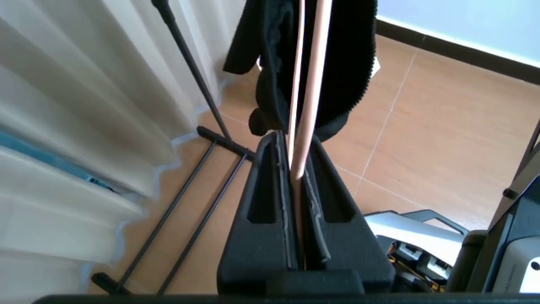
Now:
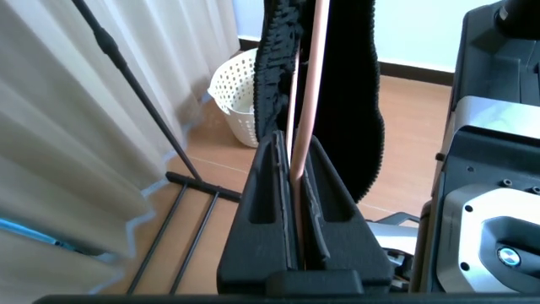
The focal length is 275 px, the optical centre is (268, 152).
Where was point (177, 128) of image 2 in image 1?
[213, 83]
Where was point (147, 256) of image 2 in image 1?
[172, 203]
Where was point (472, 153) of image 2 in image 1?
out of view
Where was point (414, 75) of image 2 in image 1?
[478, 60]
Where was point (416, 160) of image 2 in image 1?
[456, 156]
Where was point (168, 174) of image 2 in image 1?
[199, 128]
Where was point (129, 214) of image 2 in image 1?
[159, 161]
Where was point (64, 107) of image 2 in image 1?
[107, 53]
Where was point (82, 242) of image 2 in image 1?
[115, 184]
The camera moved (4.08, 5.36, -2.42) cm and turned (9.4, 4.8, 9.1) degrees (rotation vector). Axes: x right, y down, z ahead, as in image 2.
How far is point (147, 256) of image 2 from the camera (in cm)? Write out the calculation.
Match in image 1: (172, 203)
Lens distortion: small
With the camera's turn undone = (172, 203) rotated by (-9.4, -4.8, -9.1) degrees = (154, 272)
Parallax in y = 272 - 256 = 16 px
Pixels from centre = 272 - 152 = 120 px
Depth = (focal length · move down - pixels from centre · move ahead) / parallax = (275 · 5.36 - 120 · (-2.42)) / 16 = (1474 - (-290.4)) / 16 = 1764.4 / 16 = 110.3 cm
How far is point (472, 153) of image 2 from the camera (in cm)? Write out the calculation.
Match in image 1: out of view, so can't triangulate
Depth ≈ 33.6 cm
